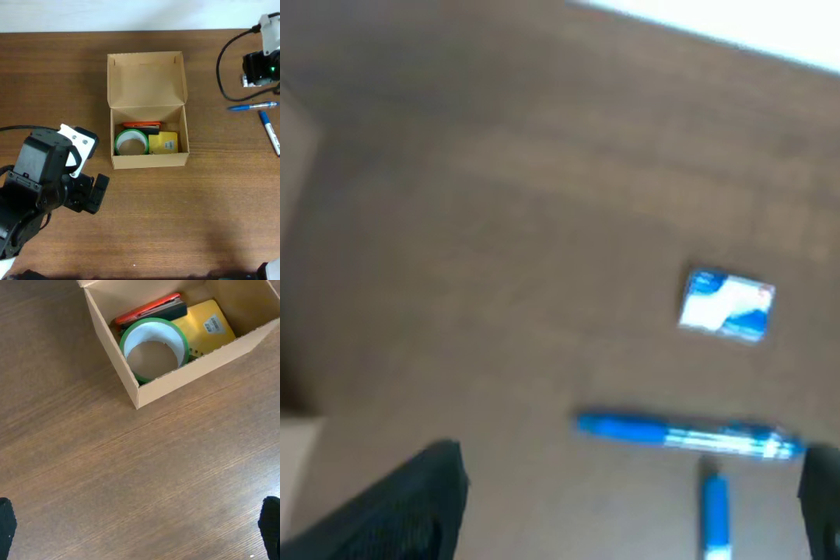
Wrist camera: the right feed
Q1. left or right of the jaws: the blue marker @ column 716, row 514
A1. right

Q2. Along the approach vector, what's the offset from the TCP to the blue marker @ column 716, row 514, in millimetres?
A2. 136 millimetres

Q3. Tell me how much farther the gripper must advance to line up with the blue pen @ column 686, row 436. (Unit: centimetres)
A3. 16.4 centimetres

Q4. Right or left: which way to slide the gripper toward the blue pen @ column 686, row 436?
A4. right

